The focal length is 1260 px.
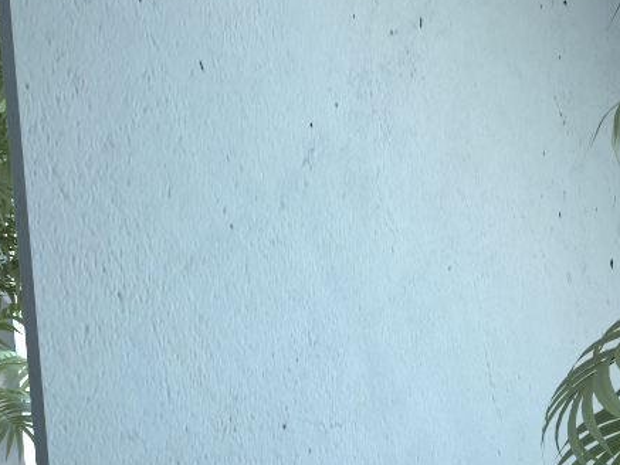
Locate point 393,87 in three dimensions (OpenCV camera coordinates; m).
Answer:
(0.13, -0.23, 1.97)

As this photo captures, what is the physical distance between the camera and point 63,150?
1.56 m

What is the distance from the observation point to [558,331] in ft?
7.31

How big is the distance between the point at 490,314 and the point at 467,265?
0.10 m

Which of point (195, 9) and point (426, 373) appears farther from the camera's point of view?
point (426, 373)

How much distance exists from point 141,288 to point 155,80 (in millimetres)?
278

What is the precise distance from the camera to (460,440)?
6.70ft

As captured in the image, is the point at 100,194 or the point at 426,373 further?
the point at 426,373

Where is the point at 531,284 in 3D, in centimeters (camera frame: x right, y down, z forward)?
(38, 9, 218)

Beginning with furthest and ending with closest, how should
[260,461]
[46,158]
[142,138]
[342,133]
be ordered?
[342,133] > [260,461] > [142,138] > [46,158]

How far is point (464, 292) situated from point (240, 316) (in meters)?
0.47

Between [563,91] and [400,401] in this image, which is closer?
[400,401]

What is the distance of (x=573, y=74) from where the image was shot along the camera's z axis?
2.29m

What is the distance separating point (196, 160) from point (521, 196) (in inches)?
27.6

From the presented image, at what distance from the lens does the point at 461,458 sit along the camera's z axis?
204 centimetres

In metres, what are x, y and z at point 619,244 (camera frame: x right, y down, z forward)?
(0.57, 0.02, 2.37)

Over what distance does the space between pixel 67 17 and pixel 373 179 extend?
1.88ft

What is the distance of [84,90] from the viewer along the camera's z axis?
1.58 metres

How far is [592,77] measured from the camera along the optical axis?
2330mm

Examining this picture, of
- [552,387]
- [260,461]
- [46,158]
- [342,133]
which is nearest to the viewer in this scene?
[46,158]

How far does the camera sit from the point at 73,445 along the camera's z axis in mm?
1554

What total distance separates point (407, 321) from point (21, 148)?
716 millimetres

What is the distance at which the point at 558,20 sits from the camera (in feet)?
7.44
